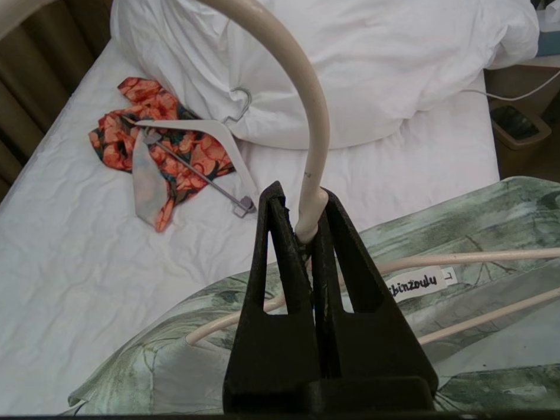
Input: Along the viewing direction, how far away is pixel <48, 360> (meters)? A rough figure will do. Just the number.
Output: 0.71
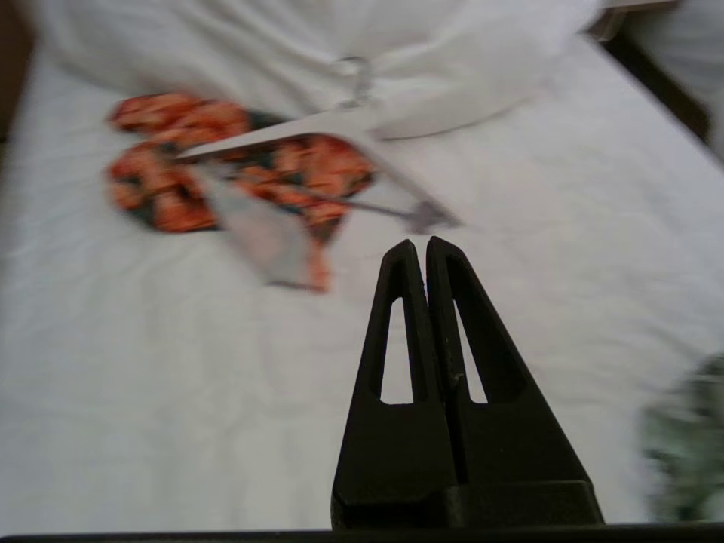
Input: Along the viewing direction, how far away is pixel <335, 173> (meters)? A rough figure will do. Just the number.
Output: 0.77
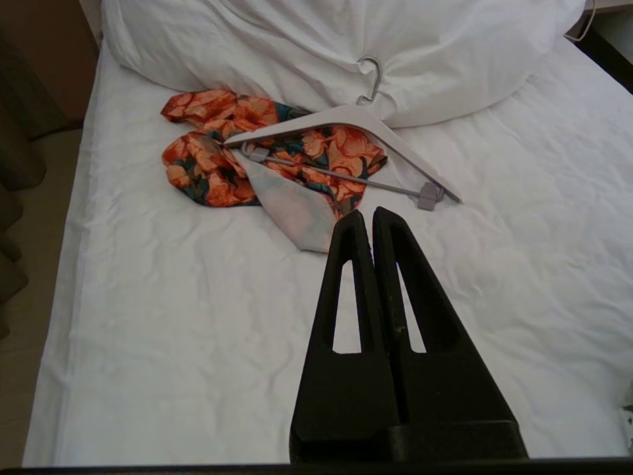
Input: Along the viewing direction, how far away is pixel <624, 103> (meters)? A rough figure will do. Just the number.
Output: 0.89
